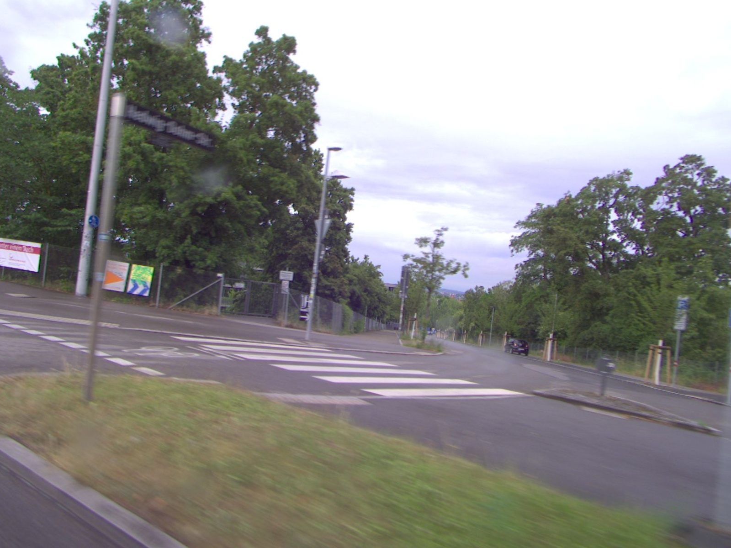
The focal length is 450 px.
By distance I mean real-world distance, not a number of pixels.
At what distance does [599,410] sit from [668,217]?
28.8m

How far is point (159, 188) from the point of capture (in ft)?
55.4

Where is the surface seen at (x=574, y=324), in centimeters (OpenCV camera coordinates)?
(1908, 443, 4203)

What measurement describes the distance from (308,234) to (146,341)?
2246 cm

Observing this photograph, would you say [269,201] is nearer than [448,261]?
Yes

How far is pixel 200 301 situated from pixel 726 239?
3259cm

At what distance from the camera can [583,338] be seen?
4023 cm

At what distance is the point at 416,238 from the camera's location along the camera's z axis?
2195cm

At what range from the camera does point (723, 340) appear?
27910 mm

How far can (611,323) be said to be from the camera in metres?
34.4

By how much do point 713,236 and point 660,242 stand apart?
2.89 meters

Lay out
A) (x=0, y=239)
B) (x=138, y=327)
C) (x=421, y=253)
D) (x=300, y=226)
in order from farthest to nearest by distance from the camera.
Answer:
(x=300, y=226) → (x=421, y=253) → (x=0, y=239) → (x=138, y=327)

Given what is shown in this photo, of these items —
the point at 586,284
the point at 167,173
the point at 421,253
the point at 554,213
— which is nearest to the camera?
the point at 167,173

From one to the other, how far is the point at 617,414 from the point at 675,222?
28.8 meters

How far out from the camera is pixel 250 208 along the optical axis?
17389mm

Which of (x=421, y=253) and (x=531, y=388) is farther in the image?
(x=421, y=253)

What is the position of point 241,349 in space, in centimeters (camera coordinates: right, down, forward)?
(-291, 170, 1041)

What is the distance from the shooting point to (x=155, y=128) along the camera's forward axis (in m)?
4.22

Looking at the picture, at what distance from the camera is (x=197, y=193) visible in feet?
51.3

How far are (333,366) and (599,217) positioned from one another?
40099mm

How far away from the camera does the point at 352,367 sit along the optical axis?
1017 centimetres

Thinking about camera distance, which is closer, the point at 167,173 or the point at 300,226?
the point at 167,173

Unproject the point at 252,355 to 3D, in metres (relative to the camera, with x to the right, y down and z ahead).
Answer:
(-2.48, 1.71, 9.74)
